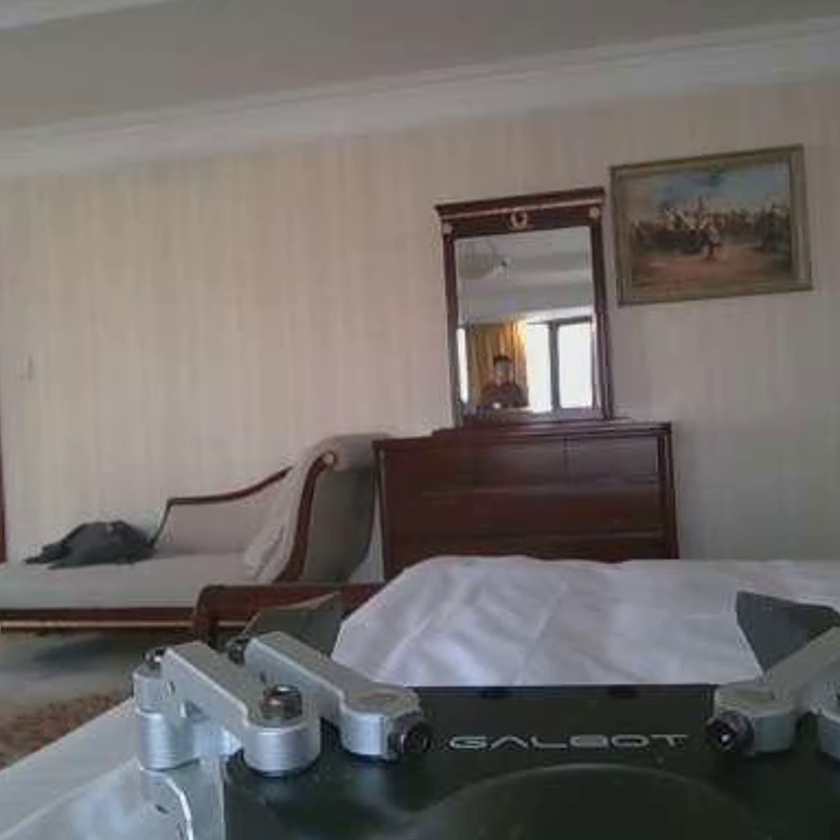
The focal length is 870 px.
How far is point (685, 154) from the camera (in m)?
3.65
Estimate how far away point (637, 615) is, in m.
1.28
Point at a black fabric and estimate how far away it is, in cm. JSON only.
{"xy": [99, 542], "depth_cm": 377.6}
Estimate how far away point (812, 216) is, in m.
3.56
